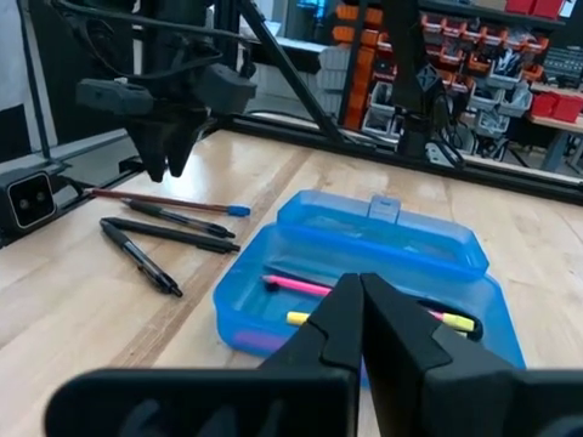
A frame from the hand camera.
What's farther from the viewpoint: pixel [1, 290] or pixel [39, 420]?

Pixel [1, 290].

Camera-to-pixel [151, 128] range? Use inches. A rough figure will do.

15 inches.

If I'm looking through this camera, how far away is pixel [294, 32]? Use inches. A rough figure will do.

144 inches.

Give me the depth of pixel [265, 271]. Use inches. A rough figure will do.

14 inches.

How far away does pixel [103, 348] sit from the point where this was shot? Use inches. A rough figure will do.

11 inches.

Tell me the distance from the viewpoint to pixel [113, 365]. Use inches. A rough figure will do.

10 inches.

